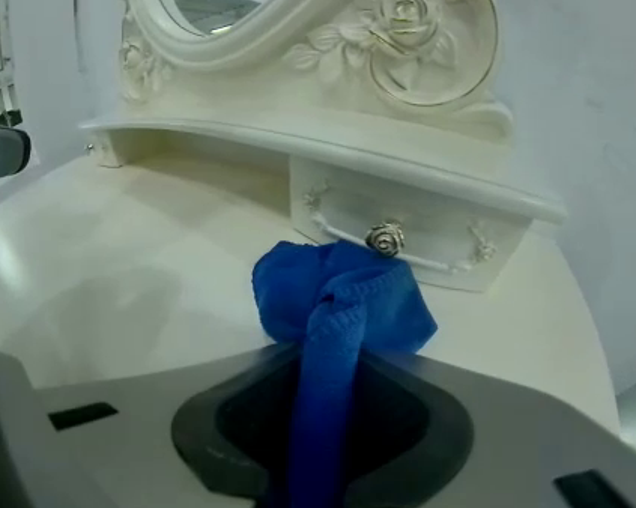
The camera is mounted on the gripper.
Q: Depth of pixel x=274, y=197 from the viewer? (Unit: inches) Format: JSON
A: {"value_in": 9.1}
Q: Does pixel x=178, y=188 fall at a range of less than 5 inches from the camera? Format: JSON
A: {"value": false}
Q: Please estimate how far pixel x=364, y=42 lies from pixel x=487, y=45. (Unit: inches) Format: JSON
A: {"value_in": 4.5}
Q: How far back from the lens is pixel x=487, y=45? (Unit: inches) Format: JSON
A: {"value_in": 4.7}
Q: From this vantage point, how far off is pixel x=463, y=63? (Unit: inches) Format: JSON
A: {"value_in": 5.3}
